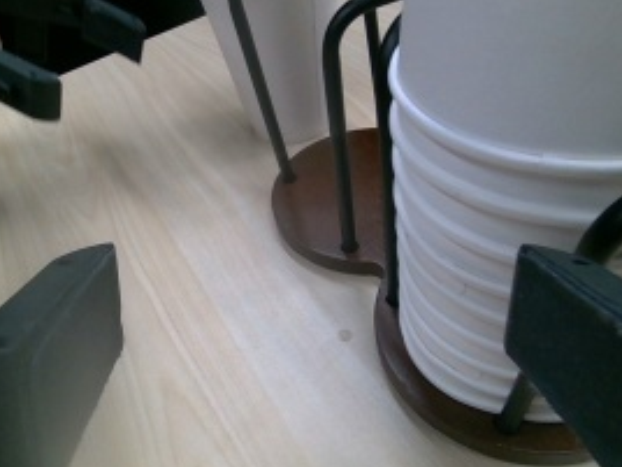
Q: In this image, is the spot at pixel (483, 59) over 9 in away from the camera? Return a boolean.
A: false
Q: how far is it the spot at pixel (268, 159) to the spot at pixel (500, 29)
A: It's about 9.4 in.
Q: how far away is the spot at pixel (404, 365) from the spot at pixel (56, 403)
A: Straight line: 6.1 in.
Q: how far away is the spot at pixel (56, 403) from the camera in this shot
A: I'd say 2.7 in.
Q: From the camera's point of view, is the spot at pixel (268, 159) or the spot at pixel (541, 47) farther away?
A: It's the spot at pixel (268, 159).
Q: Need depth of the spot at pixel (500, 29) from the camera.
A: Estimated at 3.8 in.
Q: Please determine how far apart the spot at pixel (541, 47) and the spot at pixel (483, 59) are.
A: That's roughly 0.4 in.
